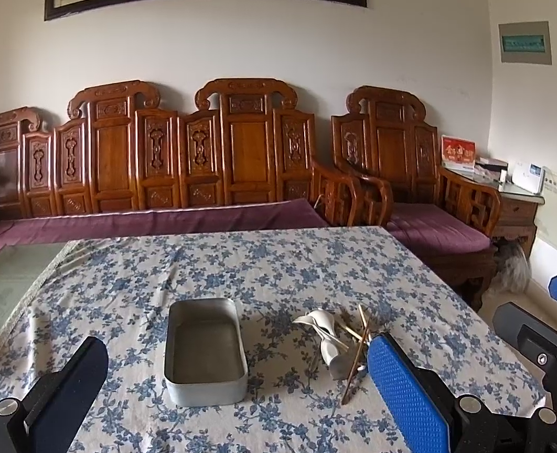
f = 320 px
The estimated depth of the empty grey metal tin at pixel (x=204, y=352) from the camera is 0.52 m.
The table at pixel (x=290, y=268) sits 0.82 m from the camera.
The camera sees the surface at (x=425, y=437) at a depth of 0.07 m.
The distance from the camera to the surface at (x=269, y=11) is 1.45 m.
